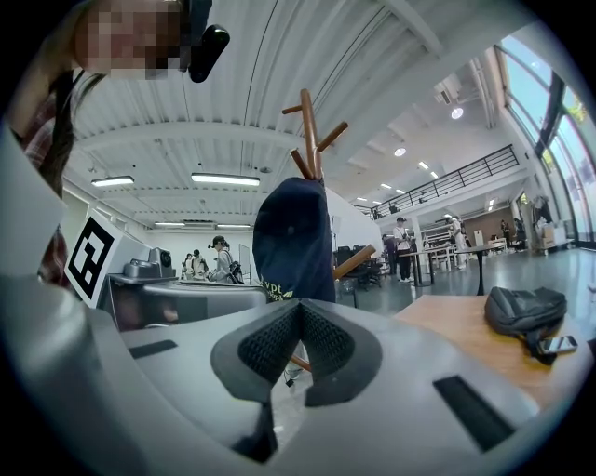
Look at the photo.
In the depth comparison of point column 274, row 129 and point column 177, row 172, the closer one is point column 274, row 129.
Point column 240, row 185 and point column 336, row 345 differ in depth, and the closer of them is point column 336, row 345.
Looking through the camera, point column 349, row 286 is about 1.82 m away.
